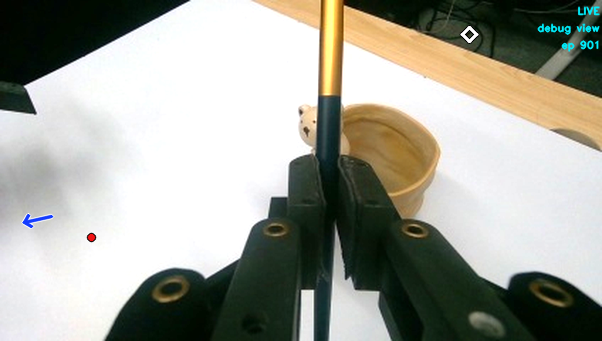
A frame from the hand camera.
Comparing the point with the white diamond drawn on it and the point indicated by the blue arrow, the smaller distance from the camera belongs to the point indicated by the blue arrow.
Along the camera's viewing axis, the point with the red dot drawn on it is 10.6in out.
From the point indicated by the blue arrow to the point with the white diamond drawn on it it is 69.5in.
